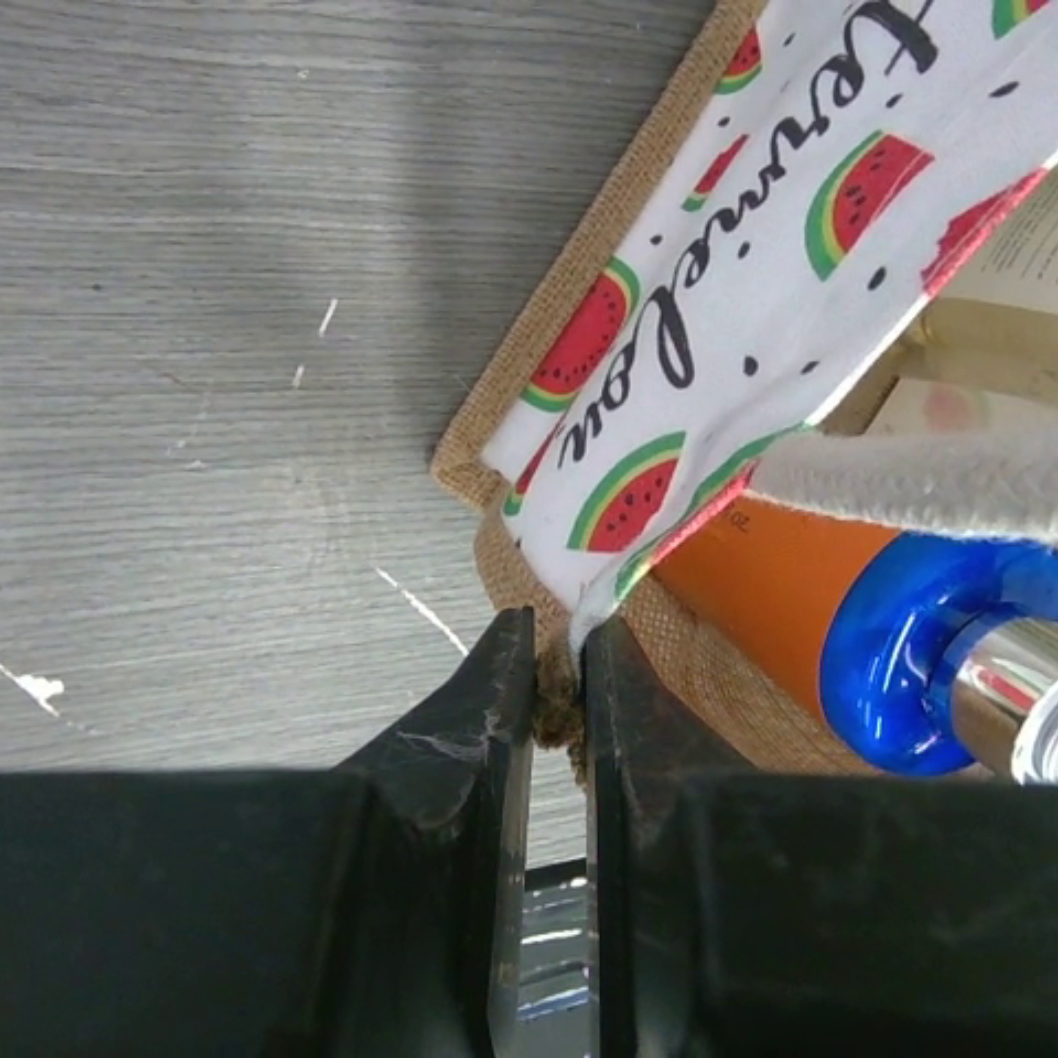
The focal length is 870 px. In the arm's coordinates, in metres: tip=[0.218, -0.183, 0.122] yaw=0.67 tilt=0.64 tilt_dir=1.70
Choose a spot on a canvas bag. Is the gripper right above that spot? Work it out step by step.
Canvas bag: pixel (675, 375)
Spot straight below the gripper: (551, 630)
Error right in the image ≈ 0.027 m
Error up in the image ≈ 0.042 m
Image right, in the arm's axes = (cos(yaw), sin(yaw)) = (cos(0.67), sin(0.67)) = (0.784, 0.621)
Image up, in the arm's axes = (-sin(yaw), cos(yaw)) = (-0.621, 0.784)
Move = error right × image right + error up × image up = 0.027 × (0.784, 0.621) + 0.042 × (-0.621, 0.784) = (-0.005, 0.050) m
Target = tip + move = (0.218, -0.183) + (-0.005, 0.050) = (0.213, -0.133) m
Distance to move = √((-0.005)² + 0.050²) = 0.050 m
Lined up (within 0.02 m)? 0.050 ≥ 0.02, so no
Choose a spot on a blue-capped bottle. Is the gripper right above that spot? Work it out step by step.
Blue-capped bottle: pixel (929, 644)
Spot straight below the gripper: (551, 630)
Error right in the image ≈ 0.061 m
Error up in the image ≈ -0.001 m
Image right, in the arm's axes = (cos(yaw), sin(yaw)) = (cos(0.67), sin(0.67)) = (0.784, 0.621)
Image up, in the arm's axes = (-sin(yaw), cos(yaw)) = (-0.621, 0.784)
Move = error right × image right + error up × image up = 0.061 × (0.784, 0.621) + (-0.001) × (-0.621, 0.784) = (0.048, 0.037) m
Target = tip + move = (0.218, -0.183) + (0.048, 0.037) = (0.266, -0.146) m
Distance to move = √(0.048² + 0.037²) = 0.061 m
Lined up (within 0.02 m)? 0.061 ≥ 0.02, so no
